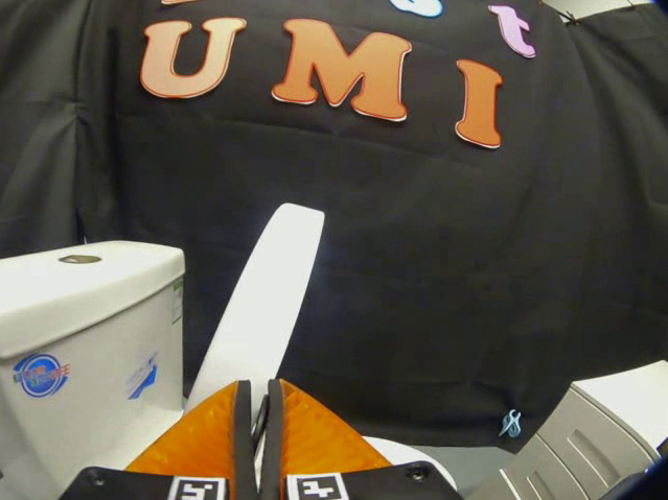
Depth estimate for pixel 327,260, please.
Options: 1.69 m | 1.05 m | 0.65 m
1.05 m
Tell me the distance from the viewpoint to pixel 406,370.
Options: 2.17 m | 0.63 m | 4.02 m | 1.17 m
1.17 m
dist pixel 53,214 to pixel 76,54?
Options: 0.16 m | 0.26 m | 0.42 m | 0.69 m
0.69 m
